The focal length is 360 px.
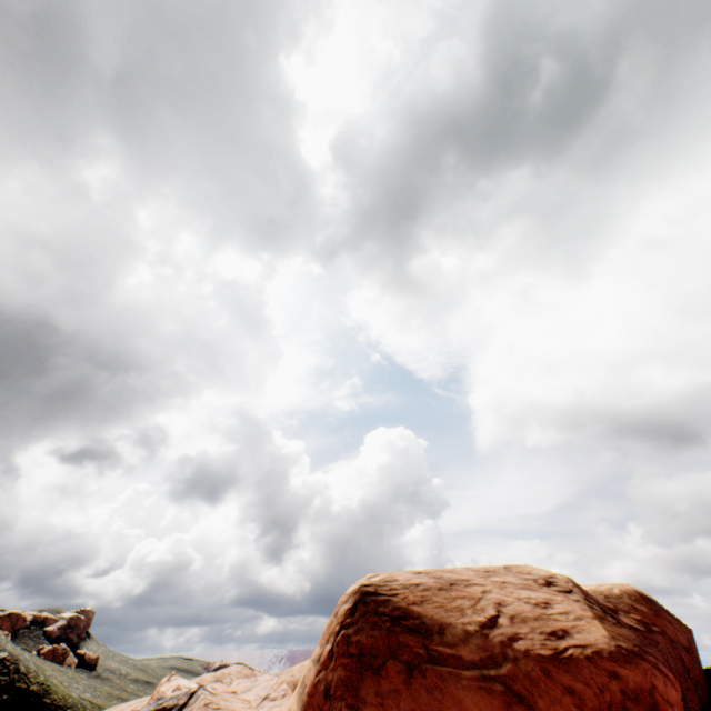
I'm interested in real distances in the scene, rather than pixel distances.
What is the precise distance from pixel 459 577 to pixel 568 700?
533 centimetres

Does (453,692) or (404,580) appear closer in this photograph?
(453,692)

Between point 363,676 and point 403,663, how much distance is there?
1147 mm

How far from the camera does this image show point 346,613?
10.8 metres

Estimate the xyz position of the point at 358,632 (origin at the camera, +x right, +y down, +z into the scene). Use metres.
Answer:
(0.08, 7.95, 10.20)

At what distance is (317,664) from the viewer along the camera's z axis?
416 inches

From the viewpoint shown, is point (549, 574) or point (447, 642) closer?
point (447, 642)

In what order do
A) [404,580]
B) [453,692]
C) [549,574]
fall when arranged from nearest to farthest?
1. [453,692]
2. [404,580]
3. [549,574]

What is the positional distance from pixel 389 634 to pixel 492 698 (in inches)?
109

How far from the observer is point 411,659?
30.3 feet

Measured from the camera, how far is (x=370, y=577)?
40.8 ft

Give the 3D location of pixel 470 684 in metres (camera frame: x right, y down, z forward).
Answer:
(2.78, 7.96, 8.59)

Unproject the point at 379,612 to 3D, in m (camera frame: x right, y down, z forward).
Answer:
(0.70, 7.56, 10.45)

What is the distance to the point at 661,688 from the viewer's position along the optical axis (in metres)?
8.91

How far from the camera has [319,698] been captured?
9.82 m

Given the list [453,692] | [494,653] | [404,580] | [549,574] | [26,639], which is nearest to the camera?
[453,692]

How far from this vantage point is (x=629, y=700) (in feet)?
27.7

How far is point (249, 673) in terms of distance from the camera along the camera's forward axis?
32.7m

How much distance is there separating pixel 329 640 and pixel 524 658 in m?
5.43

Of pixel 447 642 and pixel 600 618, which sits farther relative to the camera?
pixel 600 618

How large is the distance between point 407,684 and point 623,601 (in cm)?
1392

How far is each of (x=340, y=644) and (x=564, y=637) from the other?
20.4ft

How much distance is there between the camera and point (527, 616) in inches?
417
